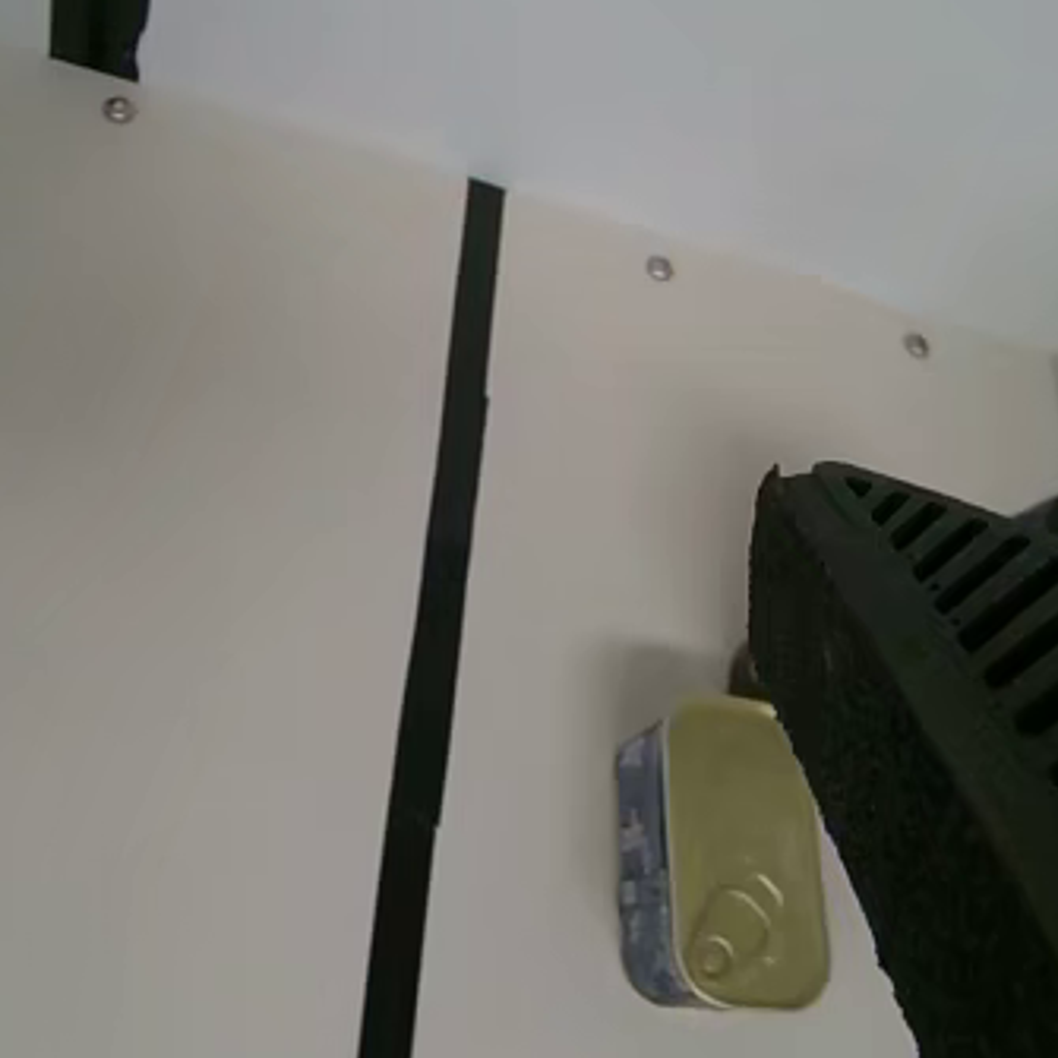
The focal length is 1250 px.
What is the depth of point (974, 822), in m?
0.072
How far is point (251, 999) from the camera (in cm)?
39.0
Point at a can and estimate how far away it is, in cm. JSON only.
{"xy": [721, 844], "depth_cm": 41.0}
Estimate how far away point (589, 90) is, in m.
0.524
